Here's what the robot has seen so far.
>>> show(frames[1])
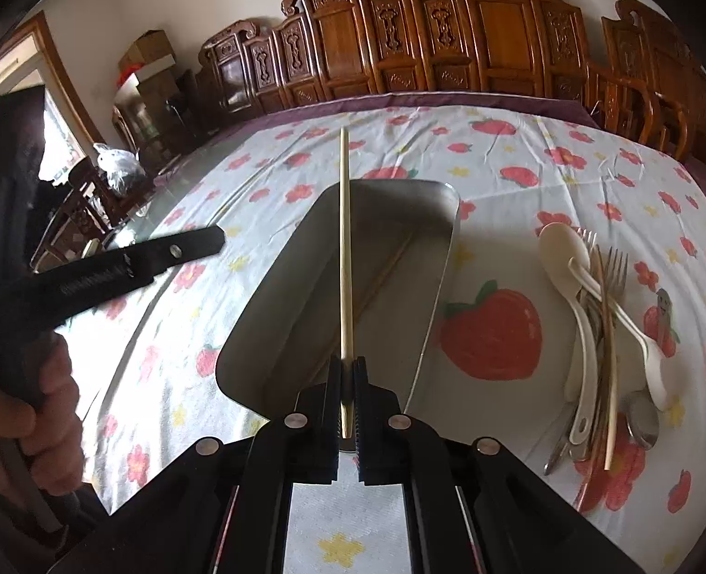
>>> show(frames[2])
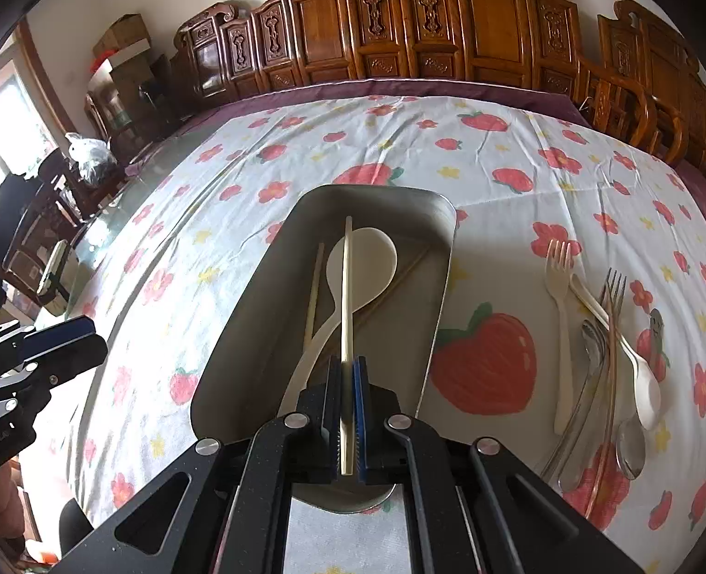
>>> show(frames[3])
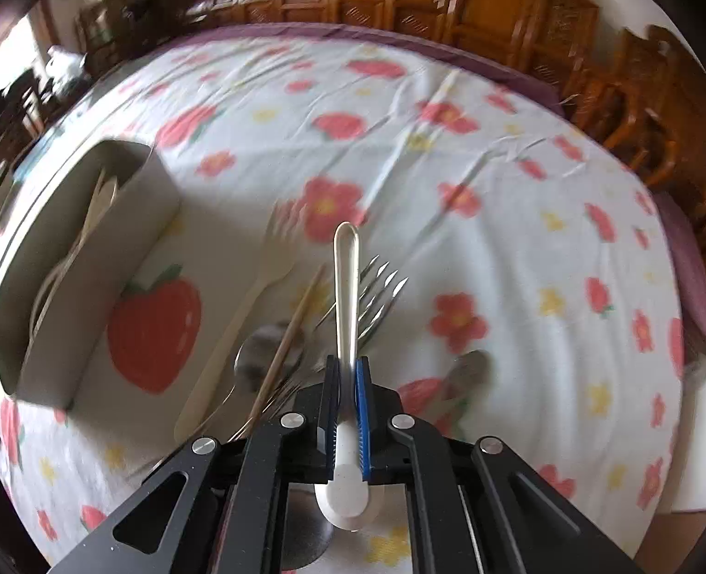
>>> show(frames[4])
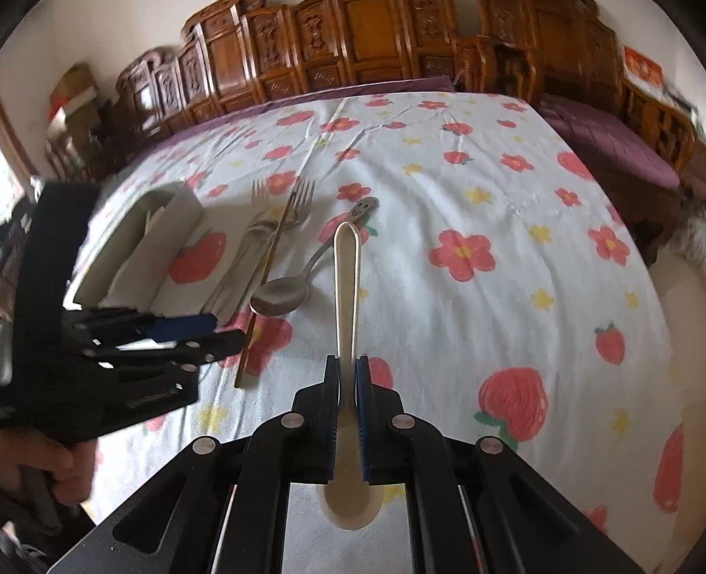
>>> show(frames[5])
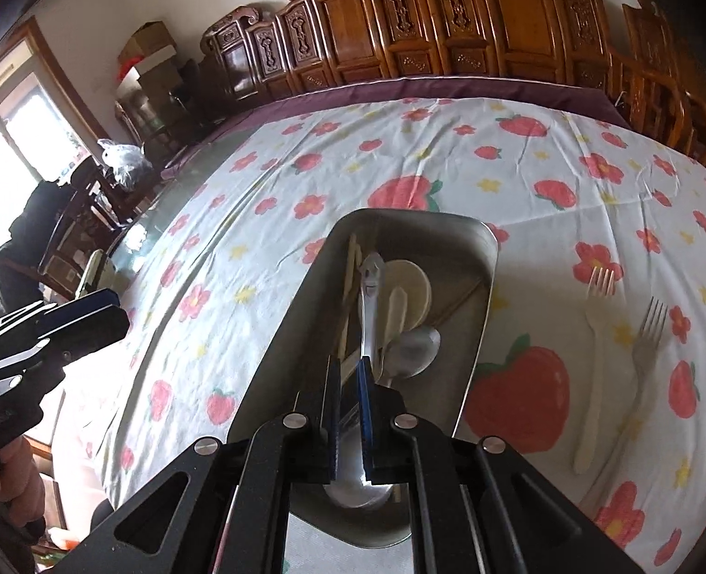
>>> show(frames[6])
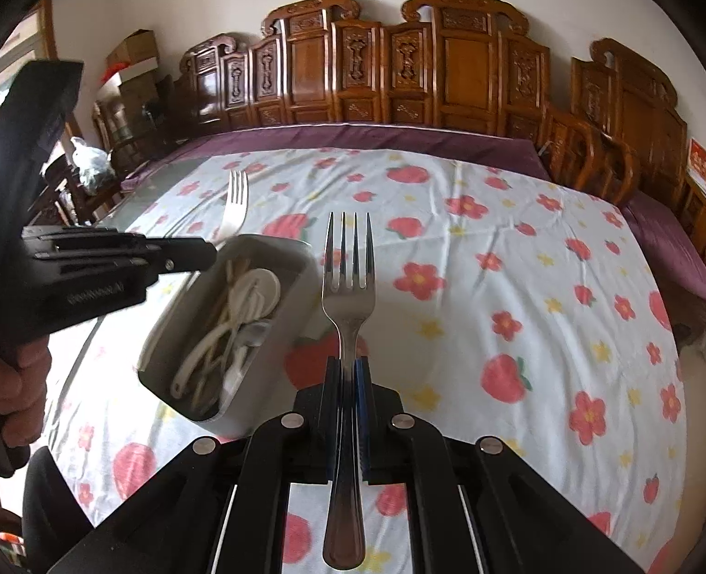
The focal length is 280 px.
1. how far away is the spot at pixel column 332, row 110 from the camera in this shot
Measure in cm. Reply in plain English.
Estimated at 112 cm.
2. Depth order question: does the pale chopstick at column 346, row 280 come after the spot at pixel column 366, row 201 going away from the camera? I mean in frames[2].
no
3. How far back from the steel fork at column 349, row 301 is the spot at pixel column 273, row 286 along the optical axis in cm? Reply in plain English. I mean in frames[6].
Something like 15 cm.
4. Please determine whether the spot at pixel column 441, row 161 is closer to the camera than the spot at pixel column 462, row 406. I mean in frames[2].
no
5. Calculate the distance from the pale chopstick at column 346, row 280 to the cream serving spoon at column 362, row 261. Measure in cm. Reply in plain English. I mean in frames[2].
About 3 cm apart.
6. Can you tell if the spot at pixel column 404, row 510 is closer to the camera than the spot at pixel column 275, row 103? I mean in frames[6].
yes
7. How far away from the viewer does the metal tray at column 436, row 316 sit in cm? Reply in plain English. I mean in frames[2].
About 20 cm from the camera.
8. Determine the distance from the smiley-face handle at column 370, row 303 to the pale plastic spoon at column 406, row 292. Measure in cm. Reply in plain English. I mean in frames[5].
It comes to 3 cm.
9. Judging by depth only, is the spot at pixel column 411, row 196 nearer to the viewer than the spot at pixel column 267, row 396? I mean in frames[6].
no
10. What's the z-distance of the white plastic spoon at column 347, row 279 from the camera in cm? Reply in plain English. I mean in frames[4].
16 cm or so.
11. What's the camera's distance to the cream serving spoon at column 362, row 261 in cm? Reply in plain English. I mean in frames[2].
Around 18 cm.
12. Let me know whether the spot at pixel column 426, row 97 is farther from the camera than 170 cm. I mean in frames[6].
no
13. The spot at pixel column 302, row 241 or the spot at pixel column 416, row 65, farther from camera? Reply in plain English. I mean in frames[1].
The spot at pixel column 416, row 65 is more distant.
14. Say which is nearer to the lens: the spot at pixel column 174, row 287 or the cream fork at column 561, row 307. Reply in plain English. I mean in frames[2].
The cream fork at column 561, row 307, I think.
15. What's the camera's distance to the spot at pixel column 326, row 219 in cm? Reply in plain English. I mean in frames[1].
Somewhere near 26 cm.
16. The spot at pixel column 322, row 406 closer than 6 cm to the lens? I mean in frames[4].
no
